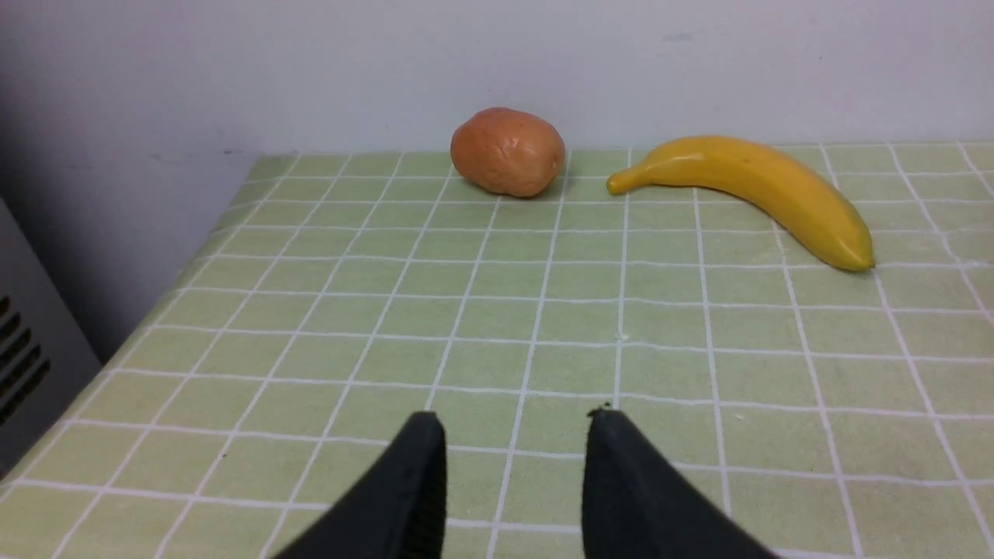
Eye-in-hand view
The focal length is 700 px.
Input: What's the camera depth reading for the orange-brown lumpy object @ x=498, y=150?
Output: 48.8 cm
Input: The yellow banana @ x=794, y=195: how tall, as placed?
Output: 3.3 cm
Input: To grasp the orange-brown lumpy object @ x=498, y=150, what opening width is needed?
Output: 5.9 cm
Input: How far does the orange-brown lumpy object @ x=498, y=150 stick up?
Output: 5.4 cm
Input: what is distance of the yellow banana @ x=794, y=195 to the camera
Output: 43.0 cm
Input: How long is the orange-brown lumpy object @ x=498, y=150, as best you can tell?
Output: 8.7 cm
